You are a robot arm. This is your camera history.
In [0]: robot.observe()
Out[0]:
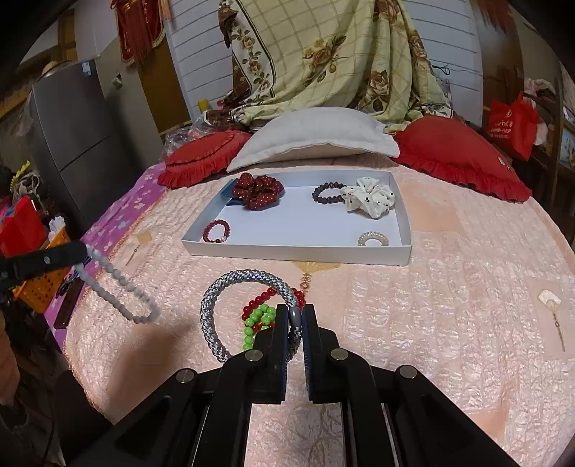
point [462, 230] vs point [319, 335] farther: Point [462, 230].
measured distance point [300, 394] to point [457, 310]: 19 cm.
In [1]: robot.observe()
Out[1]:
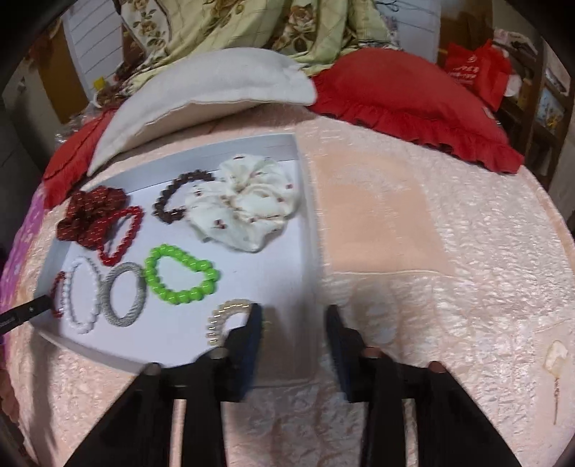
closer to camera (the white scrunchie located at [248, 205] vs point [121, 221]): The white scrunchie located at [248, 205].
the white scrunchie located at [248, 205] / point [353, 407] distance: 15 cm.
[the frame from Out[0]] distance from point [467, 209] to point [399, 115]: 75 cm.
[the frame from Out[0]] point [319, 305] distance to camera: 24 cm.
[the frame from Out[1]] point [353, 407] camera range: 10 cm.
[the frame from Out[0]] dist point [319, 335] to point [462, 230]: 32 cm.
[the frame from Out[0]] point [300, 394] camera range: 18 cm.
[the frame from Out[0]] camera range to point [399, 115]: 77 cm.
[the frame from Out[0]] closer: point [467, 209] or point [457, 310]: Point [457, 310].
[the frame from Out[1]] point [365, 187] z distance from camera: 19 cm.
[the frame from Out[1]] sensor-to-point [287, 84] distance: 21 cm.
